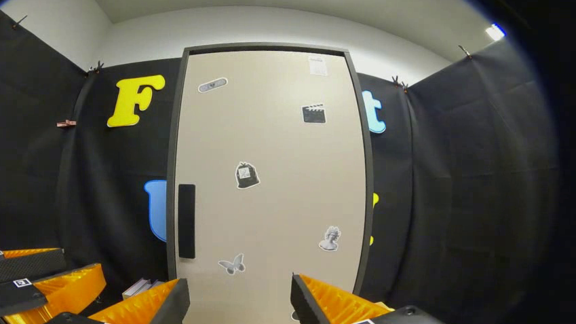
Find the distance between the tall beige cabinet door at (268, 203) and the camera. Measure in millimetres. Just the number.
368

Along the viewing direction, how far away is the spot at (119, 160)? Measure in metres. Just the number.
0.72

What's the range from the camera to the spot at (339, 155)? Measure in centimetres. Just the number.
39

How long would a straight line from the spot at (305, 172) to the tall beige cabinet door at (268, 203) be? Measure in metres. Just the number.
0.09

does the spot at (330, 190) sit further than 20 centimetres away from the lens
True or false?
True

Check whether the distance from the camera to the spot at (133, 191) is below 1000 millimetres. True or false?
True

